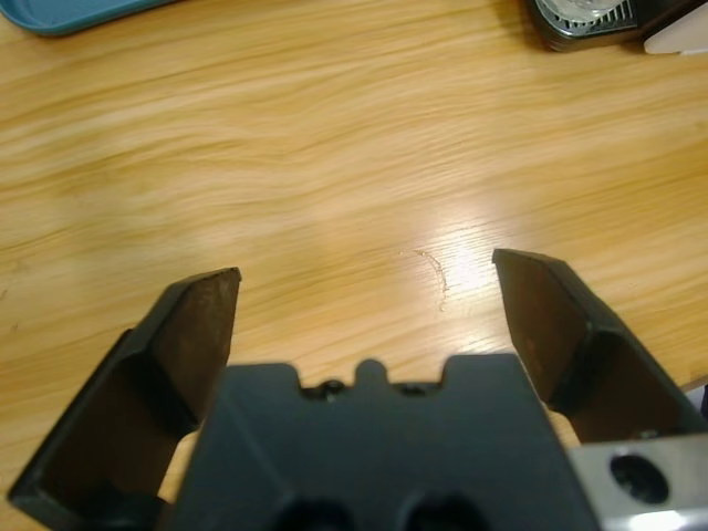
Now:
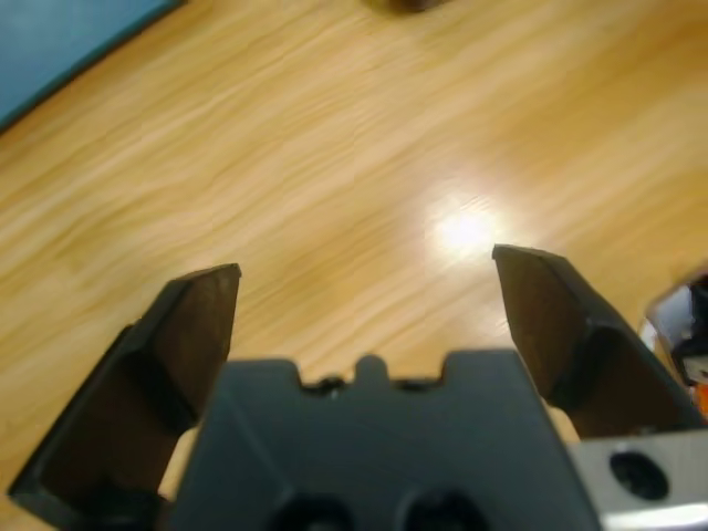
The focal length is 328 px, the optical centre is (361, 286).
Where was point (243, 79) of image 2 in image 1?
[372, 56]
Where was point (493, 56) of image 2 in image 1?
[608, 117]
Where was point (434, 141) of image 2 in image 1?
[530, 177]
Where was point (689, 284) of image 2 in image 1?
[706, 383]
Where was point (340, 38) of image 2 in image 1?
[476, 49]
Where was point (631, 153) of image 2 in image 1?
[695, 247]
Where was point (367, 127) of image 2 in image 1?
[473, 144]
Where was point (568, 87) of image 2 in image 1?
[662, 169]
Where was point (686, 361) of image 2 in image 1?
hidden
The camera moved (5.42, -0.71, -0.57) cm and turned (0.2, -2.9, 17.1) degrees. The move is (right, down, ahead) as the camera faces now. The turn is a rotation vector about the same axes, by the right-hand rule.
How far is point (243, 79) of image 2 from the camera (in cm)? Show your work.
Match in image 1: (372, 56)
Lens distortion: small
Corrected for the turn = (372, 56) rotated by (-0.2, 2.9, -17.1) degrees = (321, 63)
Shift in x = 321 − 243 = 78 px
Pixels from centre = 321 − 361 = -40 px
Depth = (focal length × move right − pixels from centre × move ahead) / shift = (328 × 5.42 − (-40) × (-0.57)) / 78 = (1777.76 − 22.8) / 78 = 1754.96 / 78 = 22.5 cm
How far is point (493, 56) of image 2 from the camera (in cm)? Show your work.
Match in image 1: (608, 117)
Lens distortion: small
Corrected for the turn = (608, 117) rotated by (-0.2, 2.9, -17.1) degrees = (571, 43)
Shift in x = 571 − 493 = 78 px
Pixels from centre = 571 − 361 = 210 px
Depth = (focal length × move right − pixels from centre × move ahead) / shift = (328 × 5.42 − 210 × (-0.57)) / 78 = (1777.76 − (-119.7)) / 78 = 1897.46 / 78 = 24.3 cm
